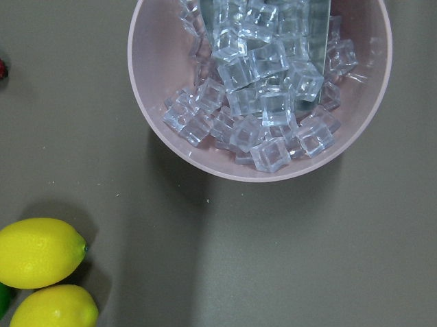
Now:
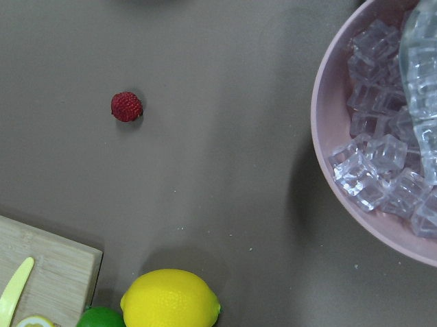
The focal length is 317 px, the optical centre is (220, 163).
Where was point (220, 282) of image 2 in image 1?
[92, 228]
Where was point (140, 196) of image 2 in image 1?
[11, 155]
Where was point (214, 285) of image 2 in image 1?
[86, 231]
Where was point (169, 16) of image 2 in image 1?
out of view
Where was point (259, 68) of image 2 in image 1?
[116, 28]
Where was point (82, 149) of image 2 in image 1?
out of view
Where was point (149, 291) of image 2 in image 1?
[11, 235]
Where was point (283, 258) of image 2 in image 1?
[147, 200]
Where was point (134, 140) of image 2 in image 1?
[0, 101]
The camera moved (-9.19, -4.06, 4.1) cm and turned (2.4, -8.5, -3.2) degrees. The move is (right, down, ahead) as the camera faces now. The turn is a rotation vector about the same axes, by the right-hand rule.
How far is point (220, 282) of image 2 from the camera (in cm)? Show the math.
Match in image 1: (92, 228)
Lens distortion: small
Corrected for the turn = (92, 228) rotated by (-2.4, 8.5, 3.2) degrees = (140, 233)
Disparity in x = 140 - 220 = -80 px
Pixels from centre = 140 - 220 = -80 px
Depth = (focal length * move right - pixels from centre * move ahead) / disparity = (317 * (-9.19) - (-80) * 4.1) / (-80) = (-2913.23 - (-328)) / (-80) = -2585.23 / (-80) = 32.3 cm
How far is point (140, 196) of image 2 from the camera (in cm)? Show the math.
Match in image 1: (11, 155)
Lens distortion: small
Corrected for the turn = (11, 155) rotated by (-2.4, 8.5, 3.2) degrees = (73, 159)
Disparity in x = 73 - 140 = -67 px
Pixels from centre = 73 - 220 = -147 px
Depth = (focal length * move right - pixels from centre * move ahead) / disparity = (317 * (-9.19) - (-147) * 4.1) / (-67) = (-2913.23 - (-602.7)) / (-67) = -2310.53 / (-67) = 34.5 cm
